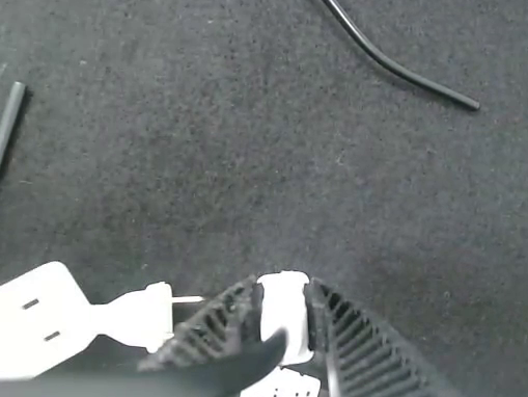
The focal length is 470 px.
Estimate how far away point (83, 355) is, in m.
0.173
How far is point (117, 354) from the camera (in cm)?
17.4
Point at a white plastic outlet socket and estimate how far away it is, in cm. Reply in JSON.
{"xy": [37, 319], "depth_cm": 16.8}
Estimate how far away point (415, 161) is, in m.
0.188
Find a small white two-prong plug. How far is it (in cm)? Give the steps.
Position in the image: (284, 321)
Endpoints: (260, 319), (307, 317)
Size in pixels = √((307 - 260)² + (319 - 317)²) = 47 px
True size ≈ 1.3 cm
Depth = focal length × true size / size in pixels = 470 × 1.3 / 47 = 13.0 cm
